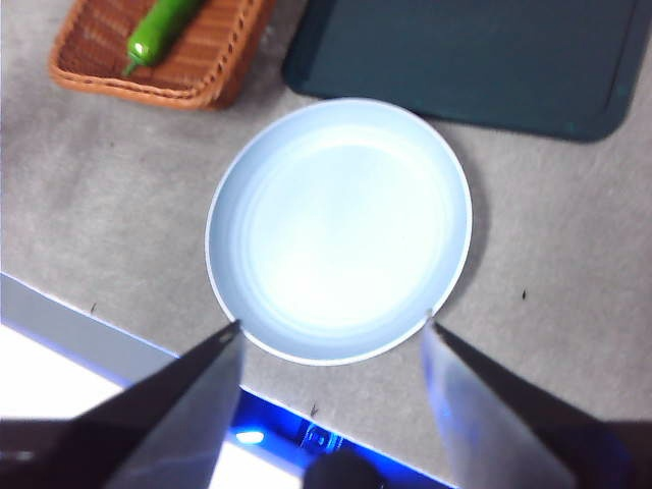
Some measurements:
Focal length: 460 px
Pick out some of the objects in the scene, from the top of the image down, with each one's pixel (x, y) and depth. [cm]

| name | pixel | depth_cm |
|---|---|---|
| green chili pepper | [152, 39] | 41.9 |
| brown wicker basket | [207, 65] | 42.7 |
| dark green tray | [567, 69] | 33.0 |
| white plate | [331, 236] | 35.3 |

